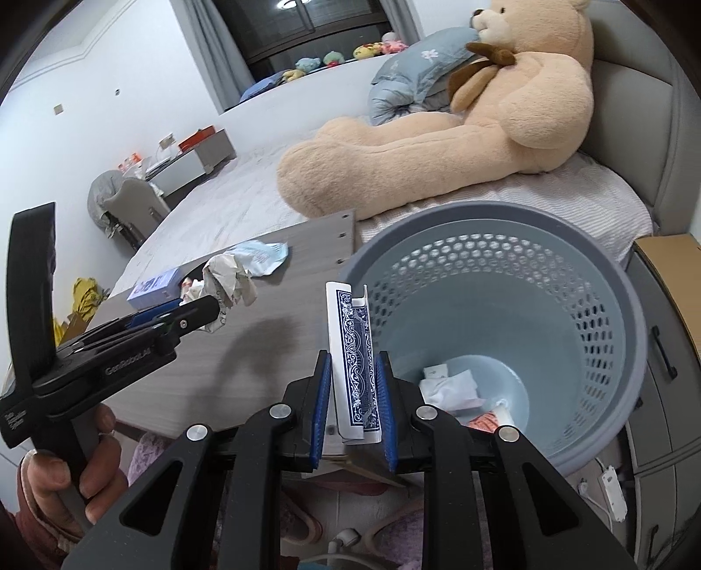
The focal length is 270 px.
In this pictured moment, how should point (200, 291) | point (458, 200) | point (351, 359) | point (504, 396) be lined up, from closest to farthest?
point (351, 359) → point (200, 291) → point (504, 396) → point (458, 200)

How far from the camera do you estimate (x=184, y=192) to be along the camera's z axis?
147.4cm

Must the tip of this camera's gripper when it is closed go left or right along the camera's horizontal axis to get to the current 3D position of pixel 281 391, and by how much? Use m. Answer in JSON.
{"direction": "left", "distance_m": 0.059}

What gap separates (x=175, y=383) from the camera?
24.4cm

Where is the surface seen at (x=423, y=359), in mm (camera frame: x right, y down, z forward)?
(107, 90, 389)

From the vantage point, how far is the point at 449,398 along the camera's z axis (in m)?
0.337

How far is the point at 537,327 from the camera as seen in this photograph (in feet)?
0.907

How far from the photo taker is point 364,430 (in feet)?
0.365

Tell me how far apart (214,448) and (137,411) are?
11.58 inches

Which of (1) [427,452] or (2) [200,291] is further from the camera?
(2) [200,291]

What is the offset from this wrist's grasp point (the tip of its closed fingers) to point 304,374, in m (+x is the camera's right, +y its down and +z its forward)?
(-0.040, 0.024, 0.081)

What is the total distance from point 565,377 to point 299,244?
365mm

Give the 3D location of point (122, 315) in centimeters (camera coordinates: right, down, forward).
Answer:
(-49.1, 3.3, 41.9)

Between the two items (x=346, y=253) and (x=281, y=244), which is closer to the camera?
(x=346, y=253)

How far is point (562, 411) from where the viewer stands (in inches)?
8.00

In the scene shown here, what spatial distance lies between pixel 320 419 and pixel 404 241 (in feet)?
0.729

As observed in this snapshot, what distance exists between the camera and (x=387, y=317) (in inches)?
11.57

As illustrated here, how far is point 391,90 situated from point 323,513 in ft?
4.897

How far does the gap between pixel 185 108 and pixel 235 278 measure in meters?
2.110

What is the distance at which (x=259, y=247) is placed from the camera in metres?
0.314

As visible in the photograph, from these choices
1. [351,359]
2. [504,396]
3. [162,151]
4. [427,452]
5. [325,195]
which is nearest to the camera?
[427,452]

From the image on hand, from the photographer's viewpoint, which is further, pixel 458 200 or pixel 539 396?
pixel 458 200

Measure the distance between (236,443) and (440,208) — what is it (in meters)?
0.270

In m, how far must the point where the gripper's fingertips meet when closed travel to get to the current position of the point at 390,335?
0.179

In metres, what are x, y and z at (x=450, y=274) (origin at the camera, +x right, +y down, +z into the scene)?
(0.118, -0.030, 0.308)

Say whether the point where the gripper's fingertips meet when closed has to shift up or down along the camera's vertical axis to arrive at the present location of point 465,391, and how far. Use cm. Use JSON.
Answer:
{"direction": "down", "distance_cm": 9.0}

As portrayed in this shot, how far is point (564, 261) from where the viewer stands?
208 millimetres
